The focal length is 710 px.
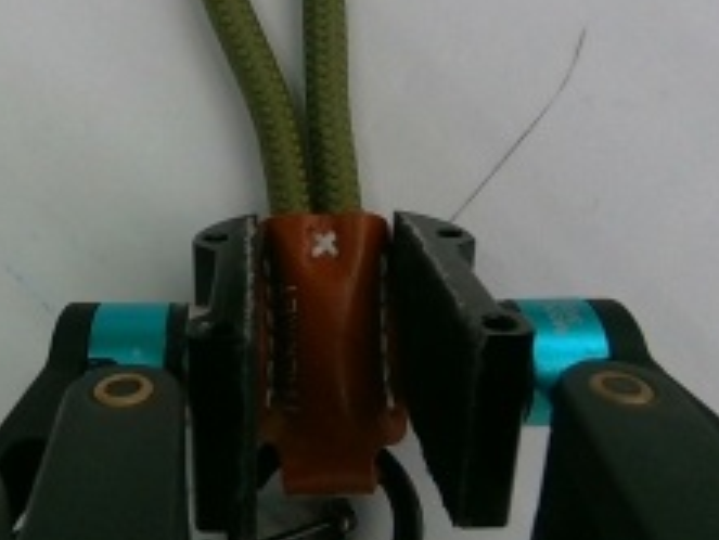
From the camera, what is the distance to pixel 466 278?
0.080 metres

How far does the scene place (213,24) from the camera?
0.378ft

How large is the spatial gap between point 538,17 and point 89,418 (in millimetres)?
99

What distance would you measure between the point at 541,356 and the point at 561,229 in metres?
0.043

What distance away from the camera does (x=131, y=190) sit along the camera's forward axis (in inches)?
4.38

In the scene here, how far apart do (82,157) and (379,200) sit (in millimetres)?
49

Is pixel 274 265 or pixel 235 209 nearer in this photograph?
pixel 274 265

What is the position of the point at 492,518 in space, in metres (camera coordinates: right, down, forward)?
(0.014, 0.026, 0.079)

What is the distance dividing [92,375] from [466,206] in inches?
2.74

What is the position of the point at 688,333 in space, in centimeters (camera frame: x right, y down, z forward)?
(5.0, 1.0, 11.8)

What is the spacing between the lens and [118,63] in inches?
4.49

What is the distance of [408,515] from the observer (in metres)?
0.089

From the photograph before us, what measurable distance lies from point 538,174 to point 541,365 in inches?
1.89

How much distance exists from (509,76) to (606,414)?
69 millimetres

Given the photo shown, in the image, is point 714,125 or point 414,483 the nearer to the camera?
point 414,483

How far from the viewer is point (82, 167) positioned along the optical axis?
111 mm

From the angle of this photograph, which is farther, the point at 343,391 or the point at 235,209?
the point at 235,209

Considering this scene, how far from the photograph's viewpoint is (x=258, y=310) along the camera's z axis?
3.22 inches

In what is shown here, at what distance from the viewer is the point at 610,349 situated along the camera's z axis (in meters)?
0.082

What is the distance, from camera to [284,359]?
3.49 inches

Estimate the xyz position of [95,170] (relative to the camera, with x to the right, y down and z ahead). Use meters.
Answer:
(-0.043, -0.016, 0.111)
